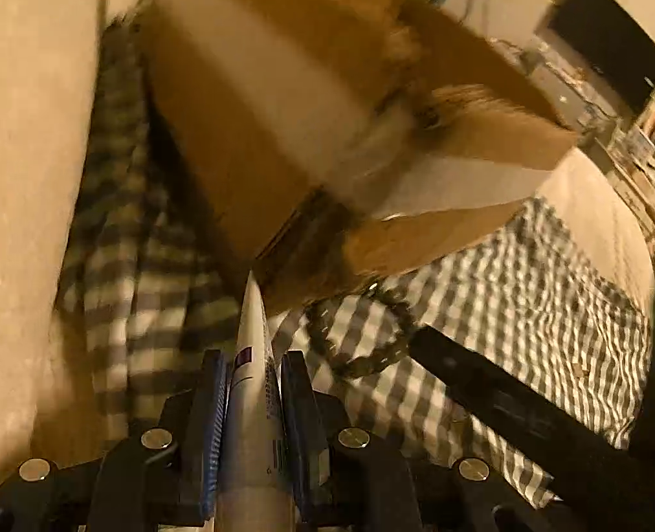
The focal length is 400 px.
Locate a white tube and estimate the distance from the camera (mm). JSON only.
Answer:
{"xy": [254, 401], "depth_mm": 98}

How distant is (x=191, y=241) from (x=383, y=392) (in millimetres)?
133

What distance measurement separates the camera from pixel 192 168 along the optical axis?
6.95 inches

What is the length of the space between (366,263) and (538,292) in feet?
1.003

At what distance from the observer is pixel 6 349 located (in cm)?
8.9

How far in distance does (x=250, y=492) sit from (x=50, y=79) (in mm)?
151

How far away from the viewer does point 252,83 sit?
0.460ft

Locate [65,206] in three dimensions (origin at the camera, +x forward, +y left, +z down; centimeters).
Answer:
(12.4, 9.6, -2.2)

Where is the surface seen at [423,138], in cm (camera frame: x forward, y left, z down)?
(10.8, -2.8, -3.6)

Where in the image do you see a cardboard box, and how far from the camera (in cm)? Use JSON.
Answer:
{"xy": [318, 91], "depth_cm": 11.9}

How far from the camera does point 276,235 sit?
145 millimetres

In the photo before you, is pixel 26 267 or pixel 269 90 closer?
pixel 26 267

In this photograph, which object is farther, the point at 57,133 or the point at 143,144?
the point at 143,144

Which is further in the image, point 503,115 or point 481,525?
point 503,115

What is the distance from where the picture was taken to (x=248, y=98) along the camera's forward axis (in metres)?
0.143

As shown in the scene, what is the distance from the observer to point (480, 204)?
19.3 centimetres

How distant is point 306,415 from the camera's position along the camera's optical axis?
87mm

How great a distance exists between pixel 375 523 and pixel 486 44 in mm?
386

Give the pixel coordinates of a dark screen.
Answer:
(602, 45)

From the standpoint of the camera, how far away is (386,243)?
156 millimetres
